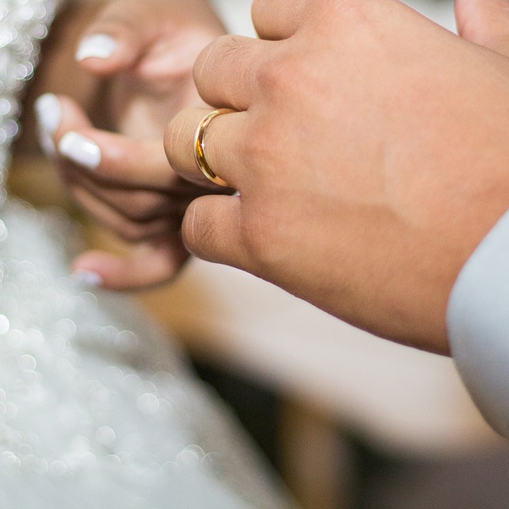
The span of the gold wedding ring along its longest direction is 2.2 centimeters.
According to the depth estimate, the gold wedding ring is 46.7 centimeters from the camera.
